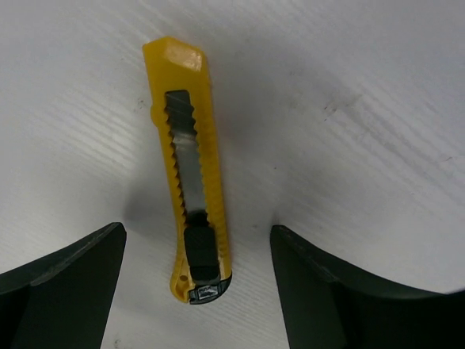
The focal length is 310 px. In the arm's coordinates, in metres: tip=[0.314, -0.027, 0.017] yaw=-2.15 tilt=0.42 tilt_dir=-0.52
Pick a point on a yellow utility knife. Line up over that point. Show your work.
Yellow utility knife: at (192, 159)
Spot straight below the gripper: (196, 230)
Offset right in the image: about -0.001 m
Offset up in the image: about 0.038 m
Image right, in the arm's axes = (cos(yaw), sin(yaw)) = (cos(-2.15), sin(-2.15)) = (-0.547, -0.837)
Image up, in the arm's axes = (-sin(yaw), cos(yaw)) = (0.837, -0.547)
Move = offset right * image right + offset up * image up = -0.001 * (-0.547, -0.837) + 0.038 * (0.837, -0.547) = (0.032, -0.020) m
Target = tip + move = (0.314, -0.027) + (0.032, -0.020) = (0.346, -0.047) m
Length of the move = sqrt(0.032^2 + (-0.020)^2) = 0.038 m
Lined up before moving (within 0.02 m)? 0.038 >= 0.02, so no
